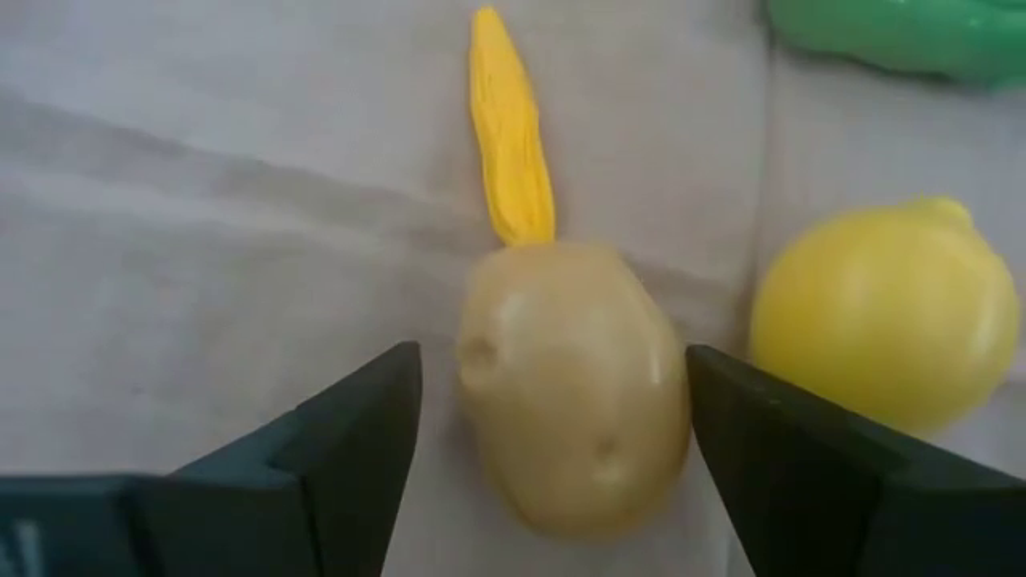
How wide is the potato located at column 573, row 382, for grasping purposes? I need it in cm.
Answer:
4.1 cm
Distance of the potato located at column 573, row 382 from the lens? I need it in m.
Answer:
0.088 m
